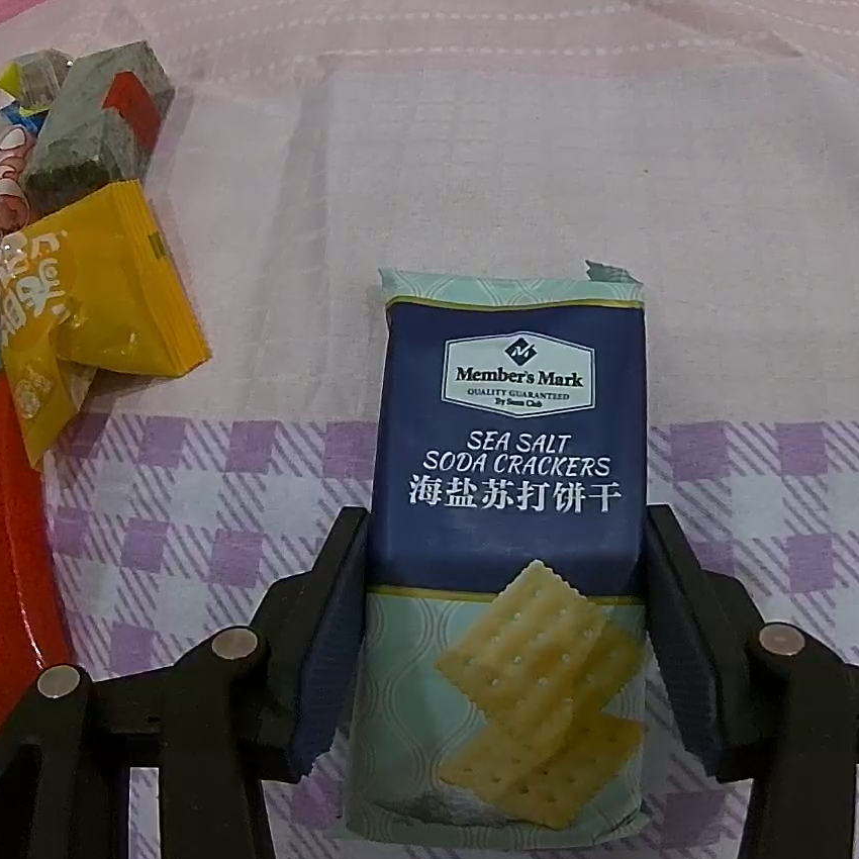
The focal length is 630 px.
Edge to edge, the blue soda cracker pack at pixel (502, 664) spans 4.8 centimeters.
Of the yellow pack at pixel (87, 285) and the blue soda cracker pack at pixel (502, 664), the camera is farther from the yellow pack.
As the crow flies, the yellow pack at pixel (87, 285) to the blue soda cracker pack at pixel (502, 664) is 12.4 centimeters.
